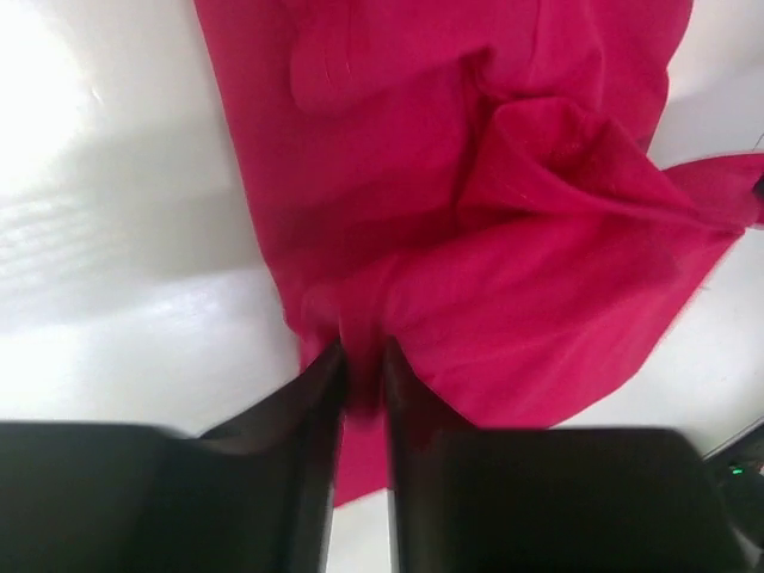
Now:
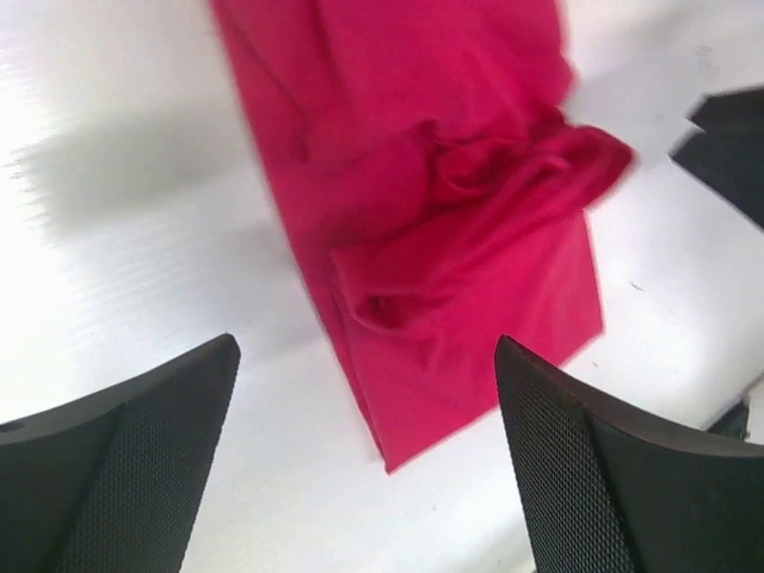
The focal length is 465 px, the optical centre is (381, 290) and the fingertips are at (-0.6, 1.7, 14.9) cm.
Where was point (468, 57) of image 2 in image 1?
out of view
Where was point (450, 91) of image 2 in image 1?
[522, 6]
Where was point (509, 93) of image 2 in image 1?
[597, 29]
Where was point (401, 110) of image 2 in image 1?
[443, 26]
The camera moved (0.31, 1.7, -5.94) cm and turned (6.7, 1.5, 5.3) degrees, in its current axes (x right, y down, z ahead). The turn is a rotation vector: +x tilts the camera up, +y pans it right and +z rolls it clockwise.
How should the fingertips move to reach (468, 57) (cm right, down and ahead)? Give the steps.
In image 1: out of view, so can't triangulate
Estimated depth ≈ 21.4 cm
Right of the camera = (x - centre x) × depth / focal length = (468 - 381) × 21.4 / 465 = 4.0 cm
Down from the camera = (y - centre y) × depth / focal length = (57 - 290) × 21.4 / 465 = -10.7 cm
Offset = (right, down, depth) - fingertips = (4.0, -10.7, 21.4) - (-0.6, 1.7, 14.9) = (4.6, -12.4, 6.5) cm
Between the fingers? no
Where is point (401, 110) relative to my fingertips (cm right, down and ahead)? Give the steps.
In image 1: (443, 26)
Lens distortion: small
With the camera's turn undone = (443, 26) rotated by (-6.7, -1.5, -5.3) degrees = (407, 91)
Parallax in y = 91 - 110 = -19 px
Pixels from centre = 91 - 290 = -199 px
Depth = (focal length × move down - pixels from centre × move ahead) / parallax = (465 × 1.7 - (-199) × (-5.94)) / (-19) = (790.5 - 1182.06) / (-19) = -391.56 / (-19) = 20.6 cm
Right of the camera = (x - centre x) × depth / focal length = (401 - 381) × 20.6 / 465 = 0.9 cm
Down from the camera = (y - centre y) × depth / focal length = (110 - 290) × 20.6 / 465 = -8.0 cm
Offset = (right, down, depth) - fingertips = (0.9, -8.0, 20.6) - (-0.6, 1.7, 14.9) = (1.5, -9.7, 5.7) cm
Between the fingers? no
